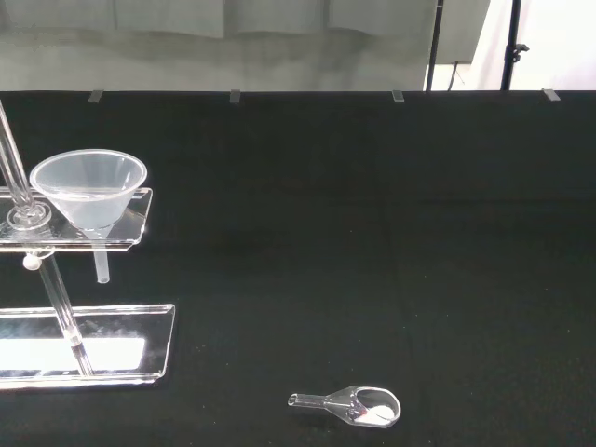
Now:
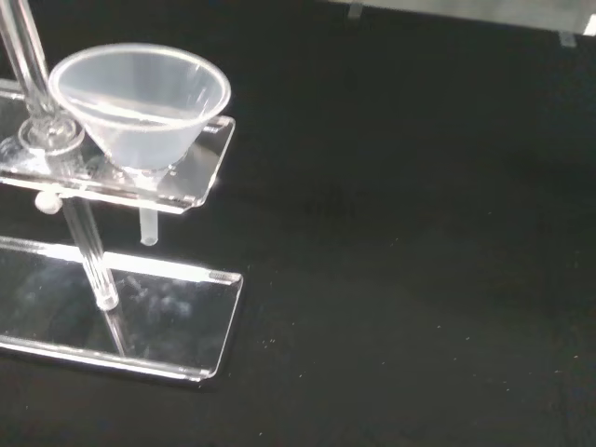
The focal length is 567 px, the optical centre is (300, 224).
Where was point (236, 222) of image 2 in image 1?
[163, 268]
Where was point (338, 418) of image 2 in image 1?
[257, 385]
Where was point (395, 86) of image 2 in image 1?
[273, 151]
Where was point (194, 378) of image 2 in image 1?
[149, 381]
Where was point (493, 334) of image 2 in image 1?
[360, 312]
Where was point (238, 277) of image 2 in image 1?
[171, 306]
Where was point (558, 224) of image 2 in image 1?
[400, 232]
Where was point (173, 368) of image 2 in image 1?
[132, 376]
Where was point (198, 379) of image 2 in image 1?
[152, 380]
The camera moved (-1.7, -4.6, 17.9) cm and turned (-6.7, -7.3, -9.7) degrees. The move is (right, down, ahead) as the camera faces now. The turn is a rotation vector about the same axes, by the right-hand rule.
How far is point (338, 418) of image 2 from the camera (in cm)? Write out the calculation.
Same point in image 1: (257, 385)
Lens distortion: small
Corrected for the turn = (257, 385) rotated by (6.7, 7.3, 9.7) degrees = (309, 312)
Shift in y = 312 - 418 = -106 px
Pixels from centre = 312 - 224 = 88 px
Depth = (focal length × move down - pixels from centre × move ahead) / shift = (567 × (-4.6) - 88 × 17.9) / (-106) = (-2608.2 - 1575.2) / (-106) = -4183.4 / (-106) = 39.5 cm
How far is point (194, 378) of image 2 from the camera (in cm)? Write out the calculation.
Same point in image 1: (149, 381)
Lens distortion: small
Corrected for the turn = (149, 381) rotated by (6.7, 7.3, 9.7) degrees = (209, 288)
Shift in y = 288 - 378 = -90 px
Pixels from centre = 288 - 224 = 64 px
Depth = (focal length × move down - pixels from centre × move ahead) / shift = (567 × (-4.6) - 64 × 17.9) / (-90) = (-2608.2 - 1145.6) / (-90) = -3753.8 / (-90) = 41.7 cm
